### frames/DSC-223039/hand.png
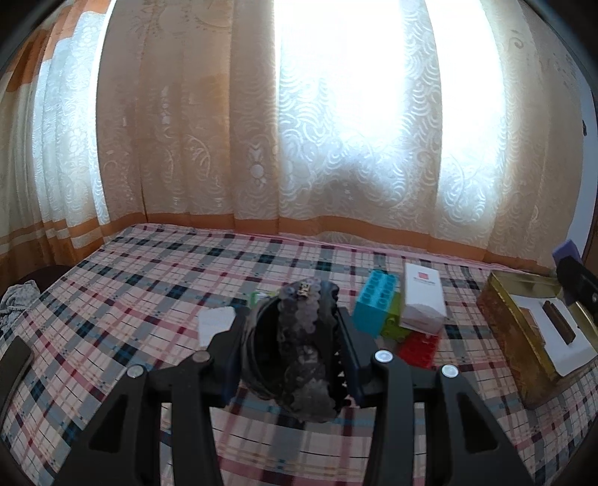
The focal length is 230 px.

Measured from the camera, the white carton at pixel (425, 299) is 17 centimetres away.
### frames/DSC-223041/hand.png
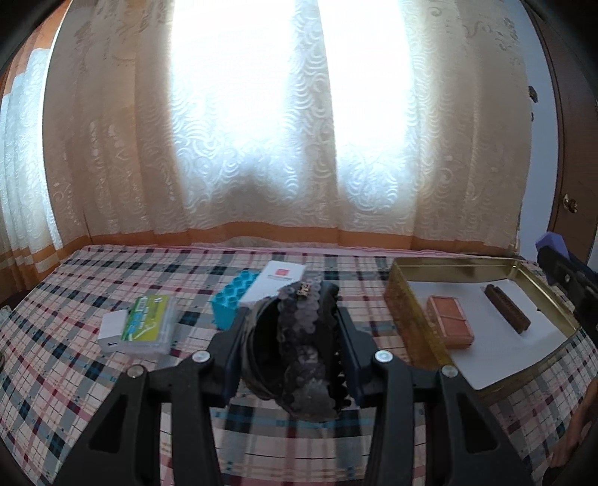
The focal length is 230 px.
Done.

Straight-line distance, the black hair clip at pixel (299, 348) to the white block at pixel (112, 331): 22 centimetres.
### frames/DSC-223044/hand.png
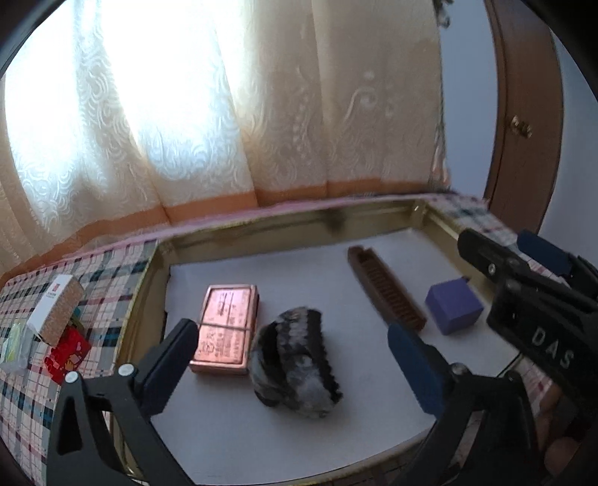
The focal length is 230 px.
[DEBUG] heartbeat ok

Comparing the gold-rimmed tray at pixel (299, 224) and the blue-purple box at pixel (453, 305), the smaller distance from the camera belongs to the blue-purple box.
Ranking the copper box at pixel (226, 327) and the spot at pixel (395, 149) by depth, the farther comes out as the spot at pixel (395, 149).
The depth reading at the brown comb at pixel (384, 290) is 17 centimetres.
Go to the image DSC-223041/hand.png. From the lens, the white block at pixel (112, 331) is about 18 centimetres away.
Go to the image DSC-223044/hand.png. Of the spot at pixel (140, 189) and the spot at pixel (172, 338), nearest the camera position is the spot at pixel (172, 338).
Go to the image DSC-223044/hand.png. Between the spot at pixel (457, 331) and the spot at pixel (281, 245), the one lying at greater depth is the spot at pixel (281, 245).
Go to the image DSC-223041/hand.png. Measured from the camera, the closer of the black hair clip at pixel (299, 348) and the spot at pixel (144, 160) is the black hair clip at pixel (299, 348).
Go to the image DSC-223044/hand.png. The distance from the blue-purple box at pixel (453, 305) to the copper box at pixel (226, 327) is 17 centimetres.
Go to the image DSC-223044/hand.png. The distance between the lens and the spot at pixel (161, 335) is 16 centimetres.
